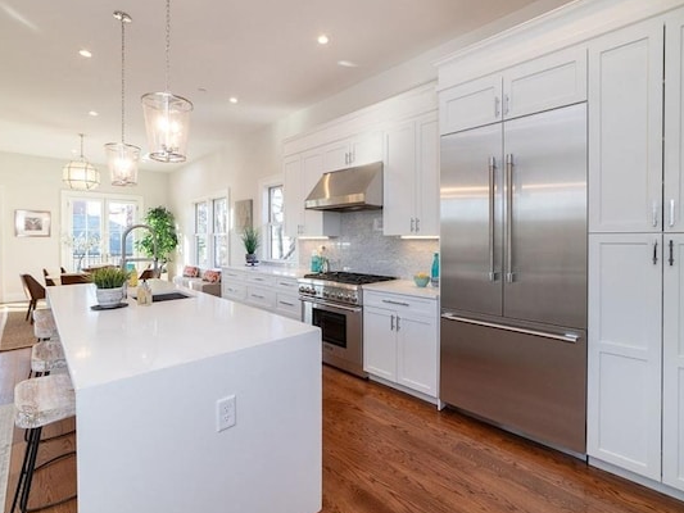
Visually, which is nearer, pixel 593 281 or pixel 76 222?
pixel 593 281

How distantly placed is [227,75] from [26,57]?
1922mm

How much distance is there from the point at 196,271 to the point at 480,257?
21.7 feet

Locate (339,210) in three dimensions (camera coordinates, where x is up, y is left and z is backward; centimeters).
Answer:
(54, 3, -434)

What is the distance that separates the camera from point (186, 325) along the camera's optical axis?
184cm

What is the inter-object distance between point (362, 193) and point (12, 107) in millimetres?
5173

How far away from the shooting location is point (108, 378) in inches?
44.8

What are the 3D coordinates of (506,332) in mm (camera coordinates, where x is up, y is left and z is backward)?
(-505, -1086, -2468)

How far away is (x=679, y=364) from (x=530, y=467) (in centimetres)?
97

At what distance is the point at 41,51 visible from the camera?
3.51 metres

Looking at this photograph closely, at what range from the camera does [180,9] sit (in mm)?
2864

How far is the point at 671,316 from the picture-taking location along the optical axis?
1.91 meters

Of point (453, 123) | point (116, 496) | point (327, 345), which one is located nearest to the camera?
point (116, 496)

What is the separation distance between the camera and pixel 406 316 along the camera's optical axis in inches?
122

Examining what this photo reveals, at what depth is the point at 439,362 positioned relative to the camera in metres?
2.87

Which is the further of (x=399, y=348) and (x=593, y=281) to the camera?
(x=399, y=348)

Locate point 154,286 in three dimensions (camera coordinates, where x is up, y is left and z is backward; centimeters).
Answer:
(-27, 171, -335)

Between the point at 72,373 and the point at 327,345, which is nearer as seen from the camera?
the point at 72,373

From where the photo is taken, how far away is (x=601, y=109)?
2093 mm

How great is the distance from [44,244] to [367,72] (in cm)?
796

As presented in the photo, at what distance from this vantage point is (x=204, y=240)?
26.2 ft

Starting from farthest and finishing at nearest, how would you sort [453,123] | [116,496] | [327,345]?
1. [327,345]
2. [453,123]
3. [116,496]

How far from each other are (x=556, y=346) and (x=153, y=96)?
9.65 feet
